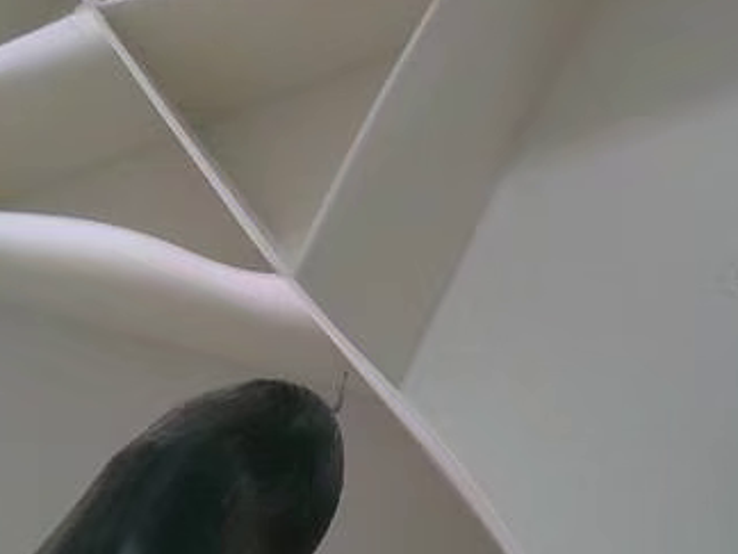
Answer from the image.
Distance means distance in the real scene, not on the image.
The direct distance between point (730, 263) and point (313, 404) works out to 4 inches.
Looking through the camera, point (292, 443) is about 3 inches away.
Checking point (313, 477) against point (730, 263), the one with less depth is point (313, 477).
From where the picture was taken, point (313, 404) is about 4 inches away.
